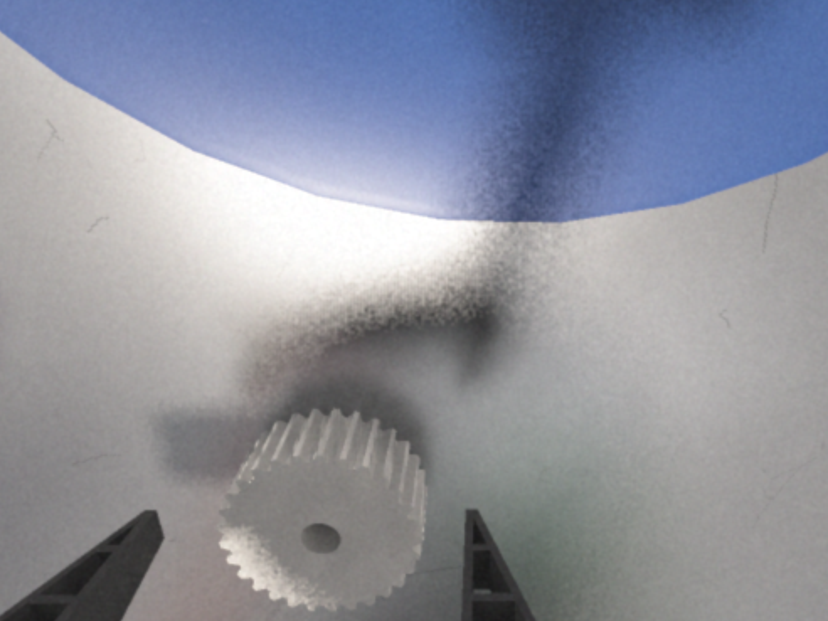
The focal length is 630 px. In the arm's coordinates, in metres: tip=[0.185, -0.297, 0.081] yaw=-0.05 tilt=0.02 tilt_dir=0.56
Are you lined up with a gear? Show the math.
Gear: pixel (334, 490)
Spot straight below the gripper: (323, 491)
Offset right in the image ≈ 0.003 m
Offset up in the image ≈ 0.001 m
Image right, in the arm's axes = (cos(yaw), sin(yaw)) = (cos(-0.05), sin(-0.05)) = (0.999, -0.050)
Image up, in the arm's axes = (-sin(yaw), cos(yaw)) = (0.050, 0.999)
Move = offset right * image right + offset up * image up = 0.003 * (0.999, -0.050) + 0.001 * (0.050, 0.999) = (0.003, 0.001) m
Target = tip + move = (0.185, -0.297) + (0.003, 0.001) = (0.188, -0.296) m
Distance to move = sqrt(0.003^2 + 0.001^2) = 0.003 m
Lined up (within 0.02 m)? 0.003 < 0.02, so yes
